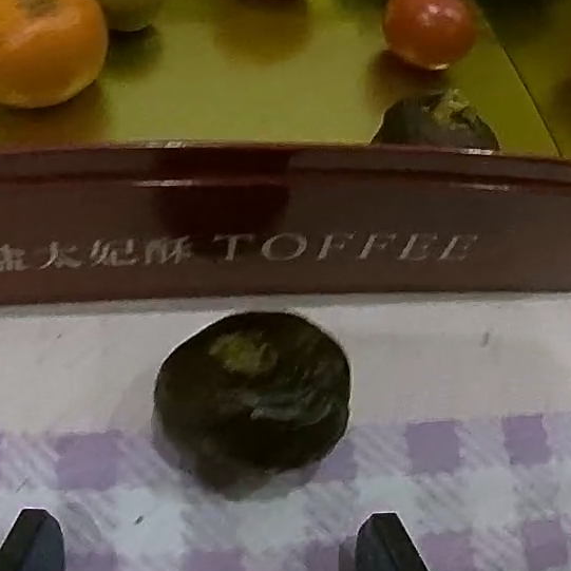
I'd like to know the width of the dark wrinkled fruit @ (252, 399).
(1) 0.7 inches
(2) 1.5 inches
(2) 1.5 inches

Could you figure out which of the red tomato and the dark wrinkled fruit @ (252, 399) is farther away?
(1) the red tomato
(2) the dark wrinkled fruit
(1) the red tomato

